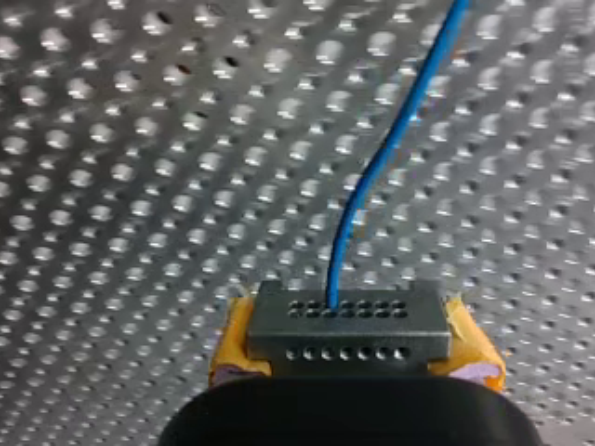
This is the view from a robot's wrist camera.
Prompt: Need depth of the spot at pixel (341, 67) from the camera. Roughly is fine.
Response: Around 21 centimeters.

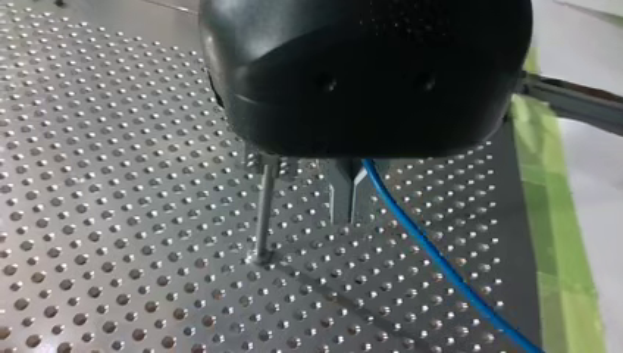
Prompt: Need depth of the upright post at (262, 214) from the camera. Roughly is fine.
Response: Around 30 centimeters.

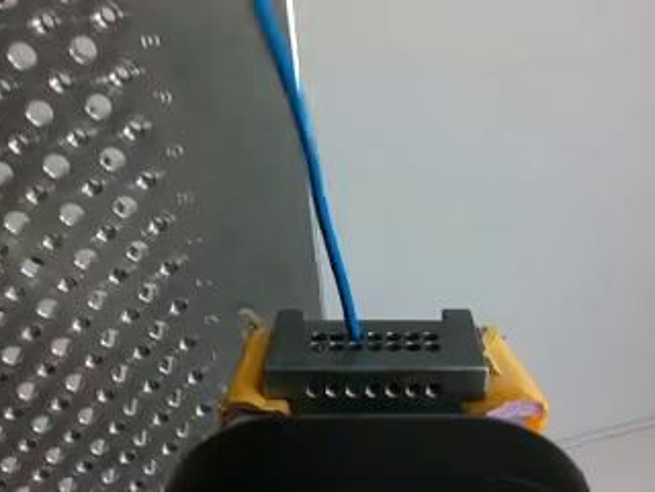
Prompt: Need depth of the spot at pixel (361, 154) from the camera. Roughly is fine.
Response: Around 95 centimeters.

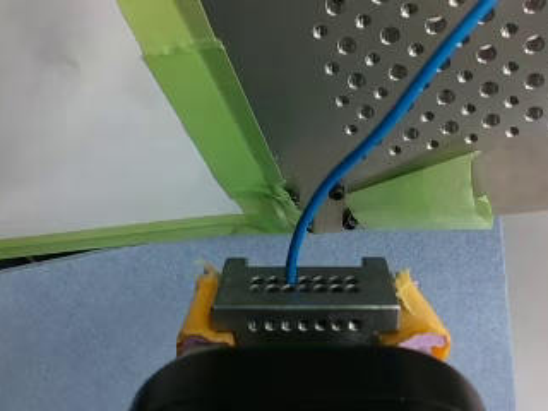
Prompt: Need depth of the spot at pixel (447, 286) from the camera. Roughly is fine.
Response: Around 42 centimeters.

